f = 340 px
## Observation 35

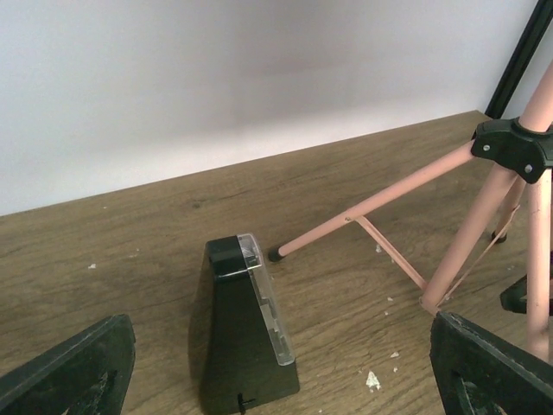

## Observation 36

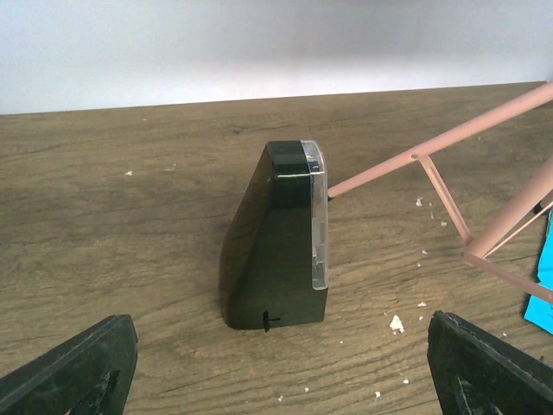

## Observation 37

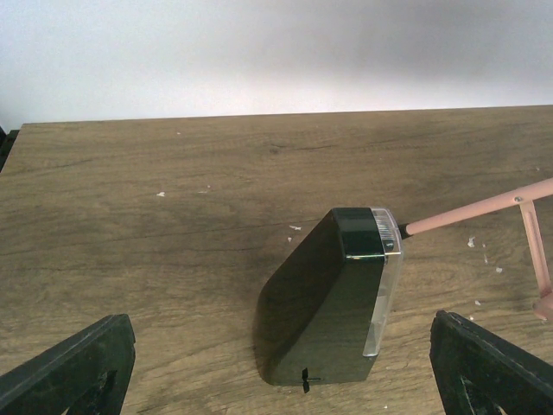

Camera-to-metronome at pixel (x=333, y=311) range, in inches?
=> 8.7
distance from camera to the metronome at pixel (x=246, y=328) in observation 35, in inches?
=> 10.5
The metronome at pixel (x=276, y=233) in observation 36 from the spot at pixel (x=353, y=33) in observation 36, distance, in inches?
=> 18.8
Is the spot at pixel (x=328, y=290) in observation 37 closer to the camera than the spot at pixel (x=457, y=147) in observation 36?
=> yes
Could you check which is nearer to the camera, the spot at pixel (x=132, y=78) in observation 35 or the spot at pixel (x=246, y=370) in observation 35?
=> spot at pixel (x=246, y=370) in observation 35
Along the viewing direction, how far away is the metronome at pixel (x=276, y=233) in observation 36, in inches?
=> 9.9
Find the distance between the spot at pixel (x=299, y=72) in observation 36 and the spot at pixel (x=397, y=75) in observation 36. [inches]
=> 8.1
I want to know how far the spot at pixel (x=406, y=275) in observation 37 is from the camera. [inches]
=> 16.0
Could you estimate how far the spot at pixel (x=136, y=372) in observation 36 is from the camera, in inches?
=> 12.5
